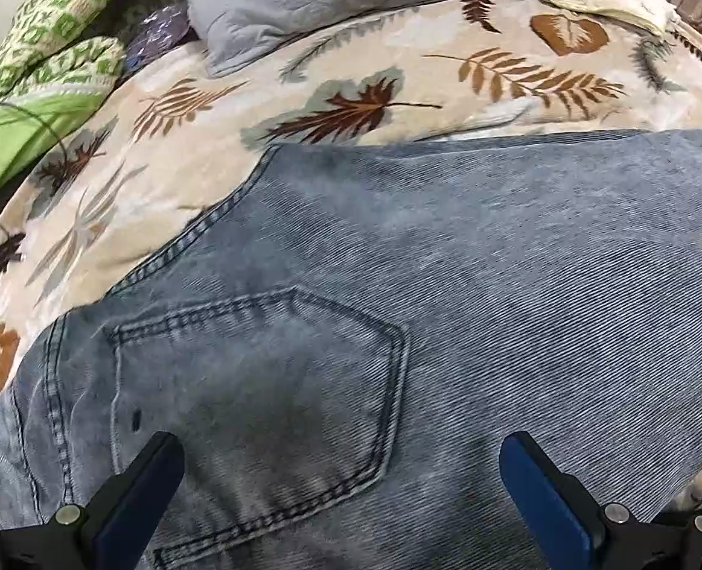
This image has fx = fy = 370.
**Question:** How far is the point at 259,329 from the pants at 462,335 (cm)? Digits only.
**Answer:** 8.5

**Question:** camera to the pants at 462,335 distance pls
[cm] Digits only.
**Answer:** 13.5

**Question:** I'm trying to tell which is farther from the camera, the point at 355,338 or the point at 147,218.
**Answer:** point at 147,218

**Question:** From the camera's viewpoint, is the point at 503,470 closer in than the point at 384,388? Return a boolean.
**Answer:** true

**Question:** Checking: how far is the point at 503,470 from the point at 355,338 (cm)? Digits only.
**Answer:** 7.6

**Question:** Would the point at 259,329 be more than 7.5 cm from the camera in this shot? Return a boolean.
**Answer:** true

